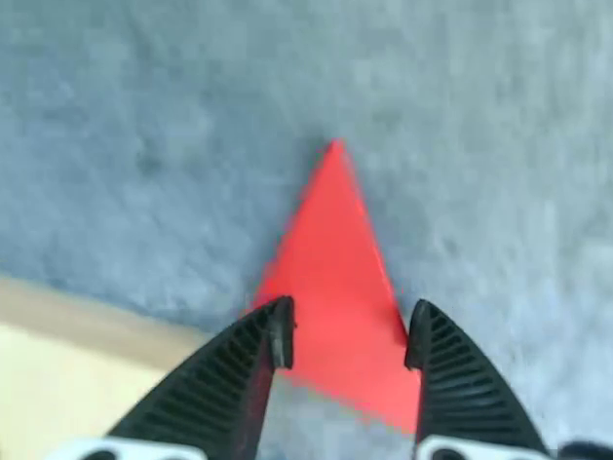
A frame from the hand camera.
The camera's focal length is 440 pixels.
The distance from the camera to the red triangle near 332,249 is 11 cm.
The distance from the camera to pixel 363,99 comes out to 10 cm.
Along the camera's viewing axis, pixel 380,430 is 13 cm out.
In camera coordinates, pixel 235,157 has a depth of 11 cm.
The estimated depth of pixel 472,322 from the camera is 12 cm.
